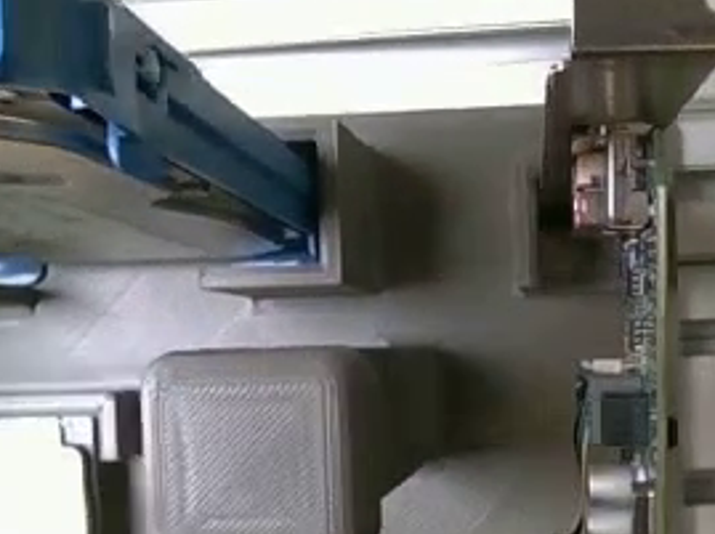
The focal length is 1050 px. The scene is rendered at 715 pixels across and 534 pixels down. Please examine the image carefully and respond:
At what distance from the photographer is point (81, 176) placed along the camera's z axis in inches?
6.79

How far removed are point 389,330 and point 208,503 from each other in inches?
5.66

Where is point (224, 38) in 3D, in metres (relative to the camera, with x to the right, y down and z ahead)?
(-0.035, -0.062, 0.302)

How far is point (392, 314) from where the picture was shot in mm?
277

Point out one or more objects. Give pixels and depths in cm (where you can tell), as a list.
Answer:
- small square silver chip [11,514]: 27.8 cm
- gpu [631,386]
- holder [447,490]: 27.0 cm

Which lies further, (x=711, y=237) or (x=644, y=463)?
(x=711, y=237)

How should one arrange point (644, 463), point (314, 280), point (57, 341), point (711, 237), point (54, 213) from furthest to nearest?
point (57, 341) → point (711, 237) → point (314, 280) → point (54, 213) → point (644, 463)

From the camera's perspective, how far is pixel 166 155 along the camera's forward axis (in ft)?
0.547

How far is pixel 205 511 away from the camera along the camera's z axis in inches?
5.37

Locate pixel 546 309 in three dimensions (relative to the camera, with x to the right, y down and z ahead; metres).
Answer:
(0.049, 0.011, 0.270)

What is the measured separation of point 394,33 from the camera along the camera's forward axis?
0.292 m

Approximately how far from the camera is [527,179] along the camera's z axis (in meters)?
0.235

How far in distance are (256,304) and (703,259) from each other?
4.69 inches

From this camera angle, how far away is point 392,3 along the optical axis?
0.293 m

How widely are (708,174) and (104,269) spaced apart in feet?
0.535

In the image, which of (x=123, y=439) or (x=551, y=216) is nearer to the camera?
(x=551, y=216)

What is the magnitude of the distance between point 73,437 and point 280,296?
0.065 m

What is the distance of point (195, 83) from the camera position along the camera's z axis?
0.180 meters
